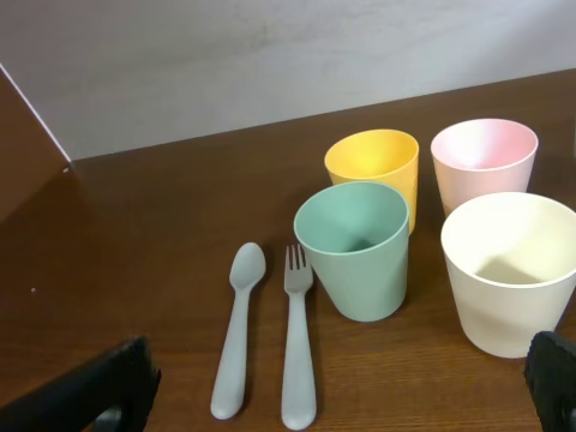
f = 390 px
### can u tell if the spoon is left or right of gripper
left

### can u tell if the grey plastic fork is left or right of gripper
left

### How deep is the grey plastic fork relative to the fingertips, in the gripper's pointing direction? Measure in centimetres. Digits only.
9.6

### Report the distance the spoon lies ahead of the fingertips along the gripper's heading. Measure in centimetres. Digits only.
22.3

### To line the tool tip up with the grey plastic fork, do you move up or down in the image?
down

